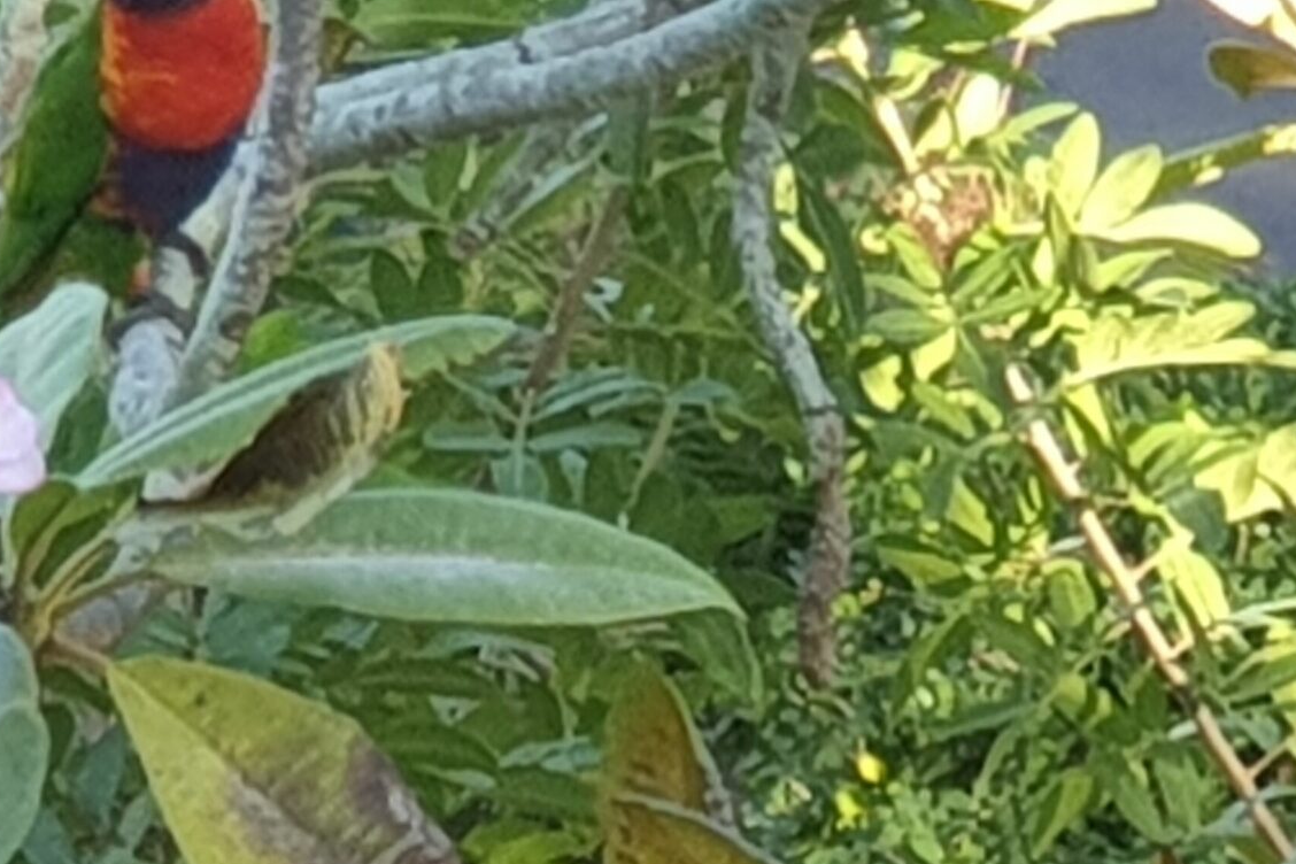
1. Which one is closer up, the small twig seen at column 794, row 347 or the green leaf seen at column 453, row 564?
The green leaf.
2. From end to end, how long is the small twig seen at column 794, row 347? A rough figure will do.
26 cm.
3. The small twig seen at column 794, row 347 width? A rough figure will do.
2 cm.
